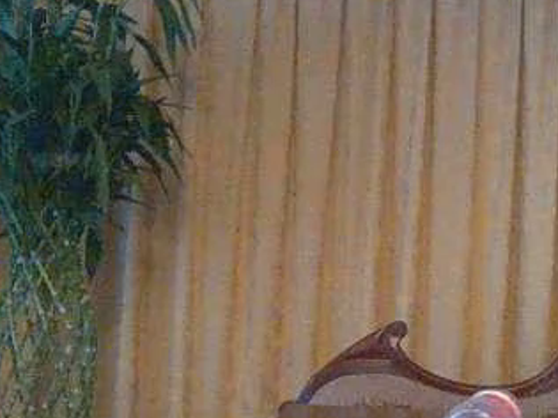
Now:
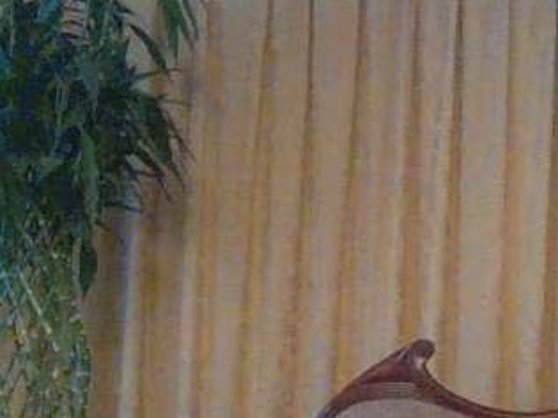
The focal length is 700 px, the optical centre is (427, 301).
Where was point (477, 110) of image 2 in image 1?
[448, 114]
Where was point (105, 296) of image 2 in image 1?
[108, 280]
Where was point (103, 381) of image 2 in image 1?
[101, 359]
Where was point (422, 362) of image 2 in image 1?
[396, 341]
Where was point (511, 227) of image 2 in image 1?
[477, 221]
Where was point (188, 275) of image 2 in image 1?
[181, 262]
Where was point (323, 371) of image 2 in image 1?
[306, 349]
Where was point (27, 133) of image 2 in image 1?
[44, 132]
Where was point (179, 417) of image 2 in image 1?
[172, 392]
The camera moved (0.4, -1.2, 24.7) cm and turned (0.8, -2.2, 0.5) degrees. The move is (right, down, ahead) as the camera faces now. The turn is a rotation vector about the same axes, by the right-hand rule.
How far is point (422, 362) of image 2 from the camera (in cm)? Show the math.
In image 1: (396, 341)
Lens distortion: small
With the camera's turn undone = (396, 341) rotated by (-0.8, 2.2, -0.5) degrees = (423, 351)
Parallax in y = 351 - 362 = -11 px
Pixels from centre = 351 - 301 = 50 px
Depth = (focal length * move down - pixels from centre * move ahead) / parallax = (700 * (-1.2) - 50 * 24.7) / (-11) = (-840 - 1235) / (-11) = -2075 / (-11) = 188.6 cm
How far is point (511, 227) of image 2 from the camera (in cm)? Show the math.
In image 1: (477, 221)
Lens distortion: small
With the camera's turn undone = (477, 221) rotated by (-0.8, 2.2, -0.5) degrees = (503, 230)
Parallax in x = 503 - 511 = -8 px, too small to triangulate
Depth by eye ~ 244.9 cm
